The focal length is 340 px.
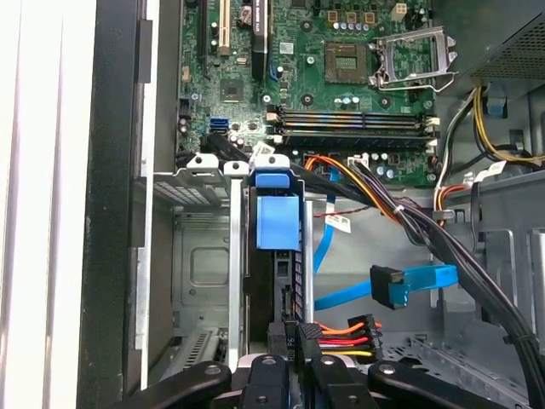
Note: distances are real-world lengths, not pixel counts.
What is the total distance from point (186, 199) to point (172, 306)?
0.334 ft

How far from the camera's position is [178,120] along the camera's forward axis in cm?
29.9

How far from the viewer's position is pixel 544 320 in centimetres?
16.9

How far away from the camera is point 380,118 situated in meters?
0.316

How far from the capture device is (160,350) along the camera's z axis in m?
0.250

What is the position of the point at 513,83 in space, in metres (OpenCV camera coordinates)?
(0.227, -0.117, 0.313)

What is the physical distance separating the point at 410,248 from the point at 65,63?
38.4 cm

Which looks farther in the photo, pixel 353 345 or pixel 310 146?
pixel 310 146

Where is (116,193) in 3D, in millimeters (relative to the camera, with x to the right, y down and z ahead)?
(-67, -6, 146)

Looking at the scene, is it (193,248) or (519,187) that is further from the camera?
(193,248)

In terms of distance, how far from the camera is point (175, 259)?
0.311m

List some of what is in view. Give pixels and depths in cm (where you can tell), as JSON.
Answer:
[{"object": "disk", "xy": [289, 282], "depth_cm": 16.9}, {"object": "blue data cable", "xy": [409, 285]}]

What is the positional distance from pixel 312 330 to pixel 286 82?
0.795 feet

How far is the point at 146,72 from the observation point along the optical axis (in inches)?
6.19

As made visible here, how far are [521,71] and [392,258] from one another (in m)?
0.199

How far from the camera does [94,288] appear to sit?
0.465ft

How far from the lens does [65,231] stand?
313 mm

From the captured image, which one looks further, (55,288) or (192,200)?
(55,288)
